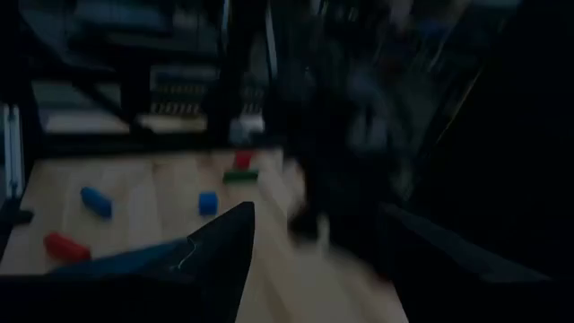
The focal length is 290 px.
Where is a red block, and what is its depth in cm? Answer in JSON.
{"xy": [68, 251], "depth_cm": 38.8}
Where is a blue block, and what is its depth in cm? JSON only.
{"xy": [96, 202], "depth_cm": 46.7}
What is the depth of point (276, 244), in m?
0.516
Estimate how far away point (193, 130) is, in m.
0.742
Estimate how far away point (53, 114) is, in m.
0.674
